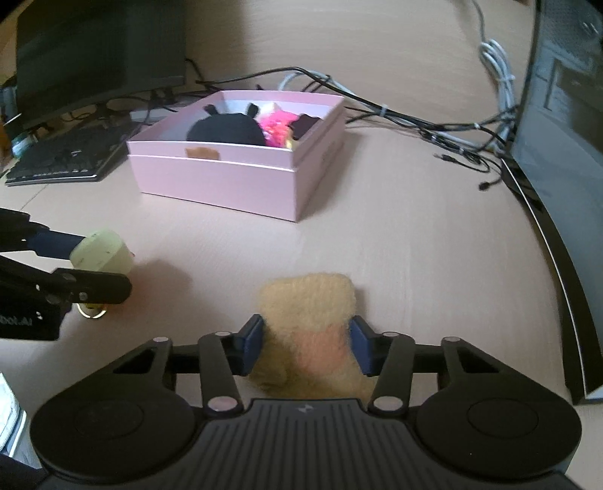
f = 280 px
The scene depth at the spot at [176, 243] is 22.8 centimetres.
As for the spot at [223, 323] and the spot at [361, 97], the farther away is the spot at [361, 97].
The spot at [497, 202] and the spot at [231, 162] are 30.2 centimetres apart.
The scene depth at the spot at [497, 202] is 28.3 centimetres.
Of the spot at [323, 283] and the spot at [231, 162], the lower depth value goes to the spot at [323, 283].
The spot at [176, 243] and the spot at [330, 383] sit about 17.7 centimetres from each other.
Relative to the camera, the spot at [330, 383] sits at a depth of 12.3 centimetres.
